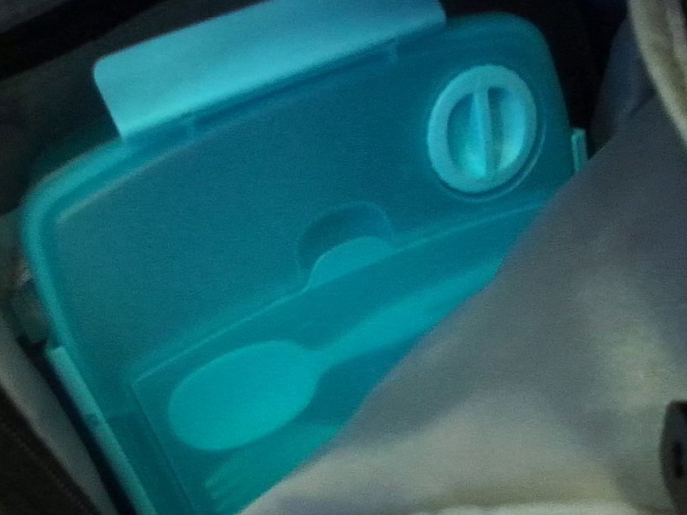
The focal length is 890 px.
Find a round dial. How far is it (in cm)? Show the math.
Location: (483, 129)
Edges: (482, 65), (482, 192)
Apparent size = 192 - 65 = 127 px
Actual size ≈ 4.2 cm
Depth = focal length · actual size / apparent size = 890 · 4.2 / 127 = 29.4 cm
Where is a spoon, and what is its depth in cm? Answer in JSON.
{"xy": [241, 393], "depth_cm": 30.8}
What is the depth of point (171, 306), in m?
0.287
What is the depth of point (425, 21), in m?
0.282
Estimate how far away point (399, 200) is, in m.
0.303
